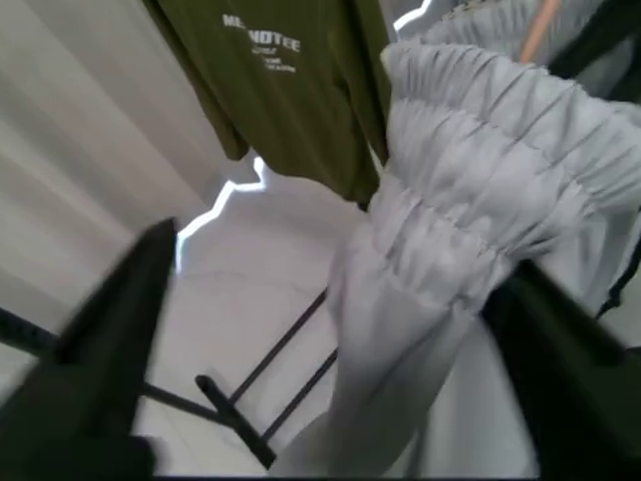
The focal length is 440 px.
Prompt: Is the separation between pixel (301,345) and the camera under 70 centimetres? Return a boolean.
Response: false

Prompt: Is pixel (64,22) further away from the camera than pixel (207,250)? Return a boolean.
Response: false

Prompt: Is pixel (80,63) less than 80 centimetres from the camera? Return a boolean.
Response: false

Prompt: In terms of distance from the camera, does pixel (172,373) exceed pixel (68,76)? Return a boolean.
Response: true

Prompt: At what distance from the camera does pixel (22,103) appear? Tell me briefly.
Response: 101 centimetres, roughly.

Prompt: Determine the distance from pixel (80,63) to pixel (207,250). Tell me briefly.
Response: They're about 70 centimetres apart.

